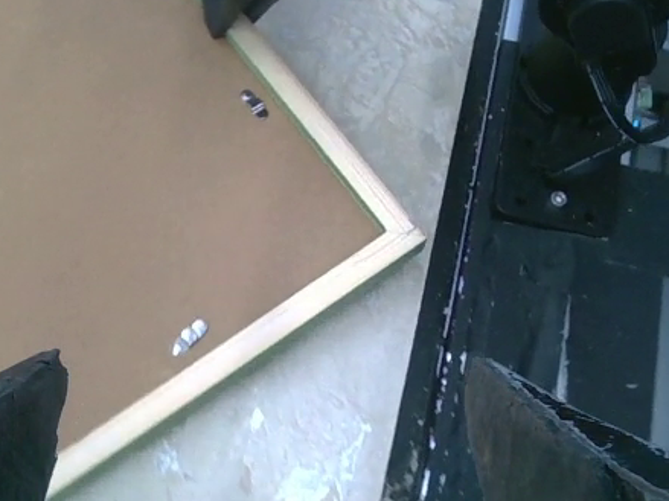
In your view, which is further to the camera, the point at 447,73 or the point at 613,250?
the point at 447,73

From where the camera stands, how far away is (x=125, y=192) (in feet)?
1.22

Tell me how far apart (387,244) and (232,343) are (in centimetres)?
9.8

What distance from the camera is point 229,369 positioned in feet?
1.08

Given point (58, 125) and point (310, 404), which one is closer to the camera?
point (310, 404)

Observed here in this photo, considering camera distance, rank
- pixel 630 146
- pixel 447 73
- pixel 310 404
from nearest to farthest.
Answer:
pixel 310 404 → pixel 630 146 → pixel 447 73

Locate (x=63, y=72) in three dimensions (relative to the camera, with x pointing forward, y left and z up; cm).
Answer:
(40.1, 17.0, 11.1)

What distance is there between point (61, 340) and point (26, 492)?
0.769 feet

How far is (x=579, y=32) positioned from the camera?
0.32 m

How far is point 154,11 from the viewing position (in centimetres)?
41.9

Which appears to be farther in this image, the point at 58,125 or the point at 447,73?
the point at 447,73

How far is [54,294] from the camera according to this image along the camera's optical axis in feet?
1.15

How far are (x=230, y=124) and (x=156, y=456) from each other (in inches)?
7.55

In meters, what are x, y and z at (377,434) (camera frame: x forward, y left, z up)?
(0.340, -0.022, -0.096)

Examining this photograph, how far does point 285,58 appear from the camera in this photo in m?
0.42

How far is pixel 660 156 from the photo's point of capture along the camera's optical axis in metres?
0.41

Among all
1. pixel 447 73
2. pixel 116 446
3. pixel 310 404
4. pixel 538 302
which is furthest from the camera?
pixel 447 73

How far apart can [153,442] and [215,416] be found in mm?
35

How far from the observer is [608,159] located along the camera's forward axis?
0.40 m

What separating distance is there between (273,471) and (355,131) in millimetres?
205

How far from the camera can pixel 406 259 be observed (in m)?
0.37

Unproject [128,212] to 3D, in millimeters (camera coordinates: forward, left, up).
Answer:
(366, 117, 21)

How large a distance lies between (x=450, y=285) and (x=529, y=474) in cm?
26.5
